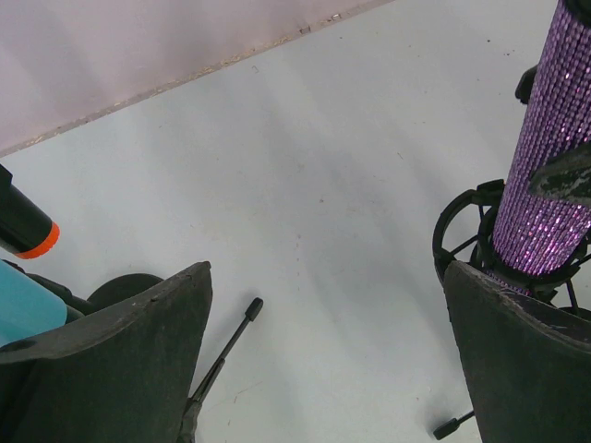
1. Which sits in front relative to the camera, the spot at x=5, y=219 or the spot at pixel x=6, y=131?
the spot at x=5, y=219
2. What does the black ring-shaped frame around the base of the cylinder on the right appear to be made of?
Black plastic or coated metal
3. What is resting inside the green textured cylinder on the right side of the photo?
The textured cylinder on the right is purple rather than green, and nothing can be seen inside it.
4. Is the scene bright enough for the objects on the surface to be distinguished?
Yes, the scene is evenly lit and the objects are clearly distinguishable.
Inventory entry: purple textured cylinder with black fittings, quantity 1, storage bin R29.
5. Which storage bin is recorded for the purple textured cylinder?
Bin R29
